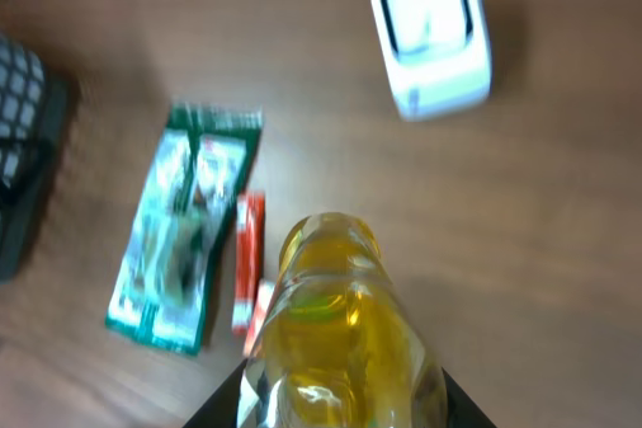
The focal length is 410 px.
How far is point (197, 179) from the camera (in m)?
0.494
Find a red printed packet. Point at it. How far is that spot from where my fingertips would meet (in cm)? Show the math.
Where the fingertips would meet: at (342, 379), depth ~ 9.5 cm
Red printed packet: at (250, 201), depth ~ 47.5 cm
Forward = object depth - fingertip depth = 47.5 - 9.5 = 38.0 cm
Right of the fingertips ~ -10.7 cm
Down from the fingertips ~ -6.5 cm
Distance = sqrt(forward**2 + right**2 + down**2) = sqrt(38.0**2 + (-10.7)**2 + (-6.5)**2) = 40.0 cm
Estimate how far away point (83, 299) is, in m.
0.548
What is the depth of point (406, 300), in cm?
40.9
